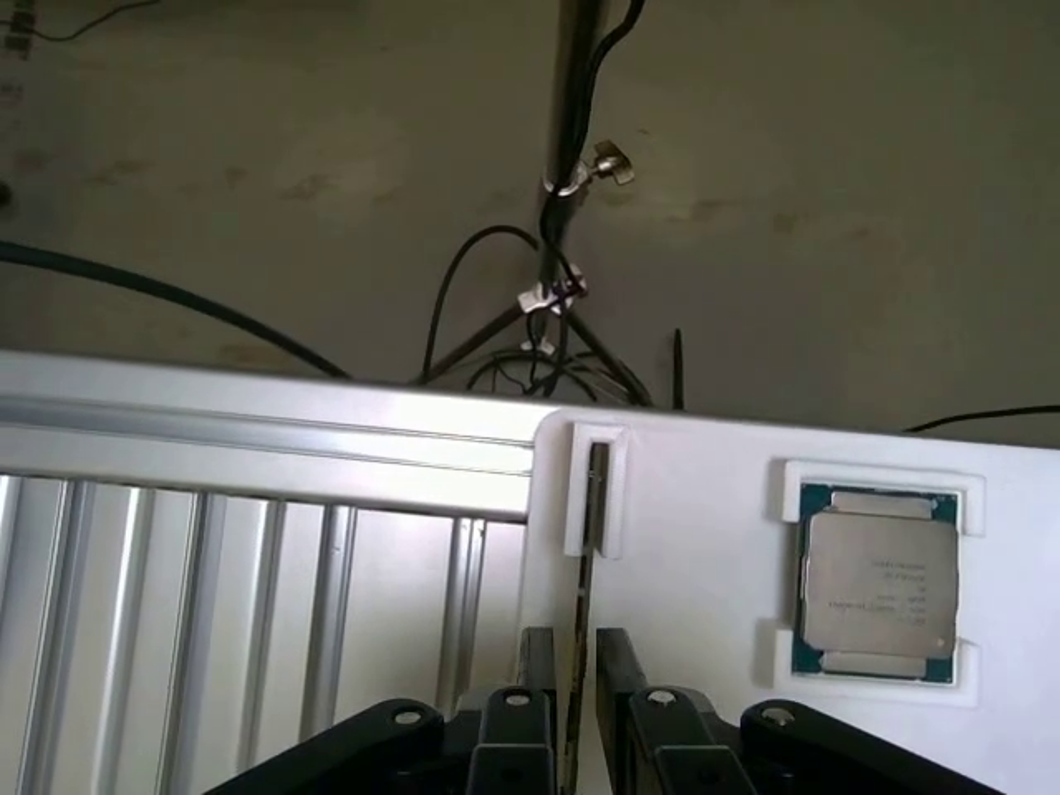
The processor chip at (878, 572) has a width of 4 centimeters.
